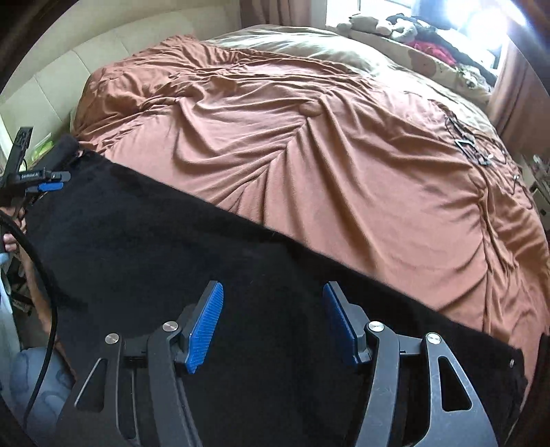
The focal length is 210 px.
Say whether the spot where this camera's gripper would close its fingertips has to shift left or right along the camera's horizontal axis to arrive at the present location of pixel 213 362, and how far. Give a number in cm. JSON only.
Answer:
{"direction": "left", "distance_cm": 4.4}

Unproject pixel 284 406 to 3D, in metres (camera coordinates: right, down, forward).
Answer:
(0.008, 0.121, 0.117)

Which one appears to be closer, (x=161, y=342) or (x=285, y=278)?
(x=161, y=342)

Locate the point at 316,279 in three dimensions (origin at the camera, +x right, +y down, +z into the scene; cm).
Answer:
(3.5, 3.7, 17.1)

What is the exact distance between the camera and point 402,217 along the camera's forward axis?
0.741ft

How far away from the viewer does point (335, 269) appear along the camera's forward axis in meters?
0.17

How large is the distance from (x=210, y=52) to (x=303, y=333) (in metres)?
0.86

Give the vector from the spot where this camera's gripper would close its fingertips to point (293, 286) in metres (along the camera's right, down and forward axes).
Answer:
(0.015, 0.005, 0.039)

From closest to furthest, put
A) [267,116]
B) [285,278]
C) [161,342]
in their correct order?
[161,342]
[285,278]
[267,116]

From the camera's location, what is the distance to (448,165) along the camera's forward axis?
0.869ft

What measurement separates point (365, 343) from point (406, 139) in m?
0.36

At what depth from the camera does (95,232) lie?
0.644 feet

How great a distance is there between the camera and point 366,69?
515 millimetres

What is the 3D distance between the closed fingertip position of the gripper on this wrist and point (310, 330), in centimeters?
4.8

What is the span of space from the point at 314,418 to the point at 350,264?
0.458 feet

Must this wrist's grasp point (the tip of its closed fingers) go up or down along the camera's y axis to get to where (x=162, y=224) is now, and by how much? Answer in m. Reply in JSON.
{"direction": "up", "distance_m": 0.046}

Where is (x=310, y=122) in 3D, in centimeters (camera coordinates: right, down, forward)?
(6.2, -18.5, 32.7)

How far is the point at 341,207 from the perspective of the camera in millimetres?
232

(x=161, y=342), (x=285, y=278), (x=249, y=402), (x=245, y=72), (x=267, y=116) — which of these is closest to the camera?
(x=161, y=342)

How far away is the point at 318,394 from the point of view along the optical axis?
0.12m

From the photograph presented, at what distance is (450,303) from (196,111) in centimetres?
51.6

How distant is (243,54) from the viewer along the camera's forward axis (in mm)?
575

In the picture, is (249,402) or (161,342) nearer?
(161,342)

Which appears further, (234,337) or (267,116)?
(267,116)

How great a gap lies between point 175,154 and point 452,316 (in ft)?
1.38

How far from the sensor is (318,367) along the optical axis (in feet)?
0.44

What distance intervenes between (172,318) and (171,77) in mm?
638
